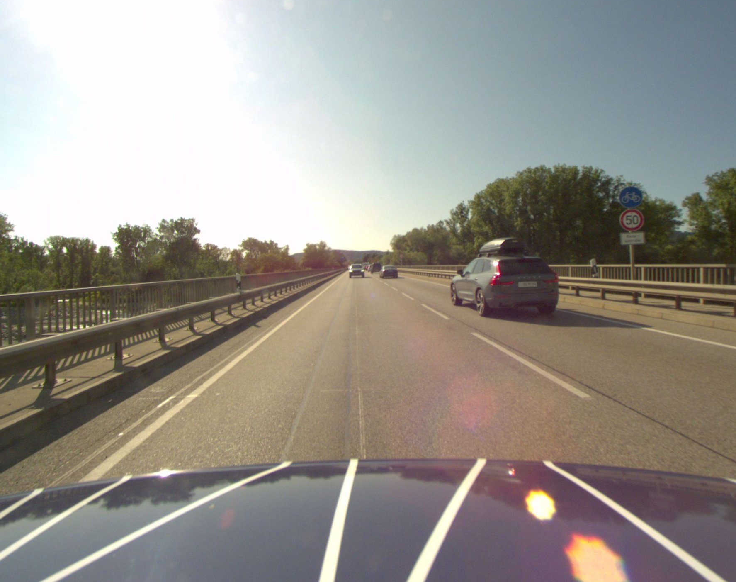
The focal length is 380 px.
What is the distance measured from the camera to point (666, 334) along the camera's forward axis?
7609mm

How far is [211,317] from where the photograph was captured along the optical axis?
385 inches

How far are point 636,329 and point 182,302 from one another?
11.1m

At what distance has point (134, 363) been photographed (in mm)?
6091

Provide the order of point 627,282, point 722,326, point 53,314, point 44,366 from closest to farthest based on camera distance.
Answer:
point 44,366 < point 53,314 < point 722,326 < point 627,282

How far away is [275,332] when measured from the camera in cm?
952

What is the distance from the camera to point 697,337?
731cm

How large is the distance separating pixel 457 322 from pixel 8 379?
8.79 metres

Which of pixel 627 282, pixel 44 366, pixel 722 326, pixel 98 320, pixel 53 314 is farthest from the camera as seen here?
pixel 627 282

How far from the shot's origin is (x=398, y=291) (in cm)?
2054

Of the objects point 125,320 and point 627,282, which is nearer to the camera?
point 125,320

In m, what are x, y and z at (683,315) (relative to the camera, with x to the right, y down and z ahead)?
(7.08, 0.53, 8.82)

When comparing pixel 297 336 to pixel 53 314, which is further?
pixel 297 336

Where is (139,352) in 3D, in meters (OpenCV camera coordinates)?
(-4.23, 1.13, 6.87)

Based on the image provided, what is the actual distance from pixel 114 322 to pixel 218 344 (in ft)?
6.79

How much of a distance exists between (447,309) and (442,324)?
9.71 feet

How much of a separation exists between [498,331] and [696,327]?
12.3ft

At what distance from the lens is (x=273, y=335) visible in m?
9.19

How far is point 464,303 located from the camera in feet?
40.5

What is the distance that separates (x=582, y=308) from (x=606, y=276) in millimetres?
2648

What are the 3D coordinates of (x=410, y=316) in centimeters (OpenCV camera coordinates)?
(124, 75, 1143)

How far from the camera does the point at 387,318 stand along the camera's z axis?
1110 cm

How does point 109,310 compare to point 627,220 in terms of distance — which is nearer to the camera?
point 109,310
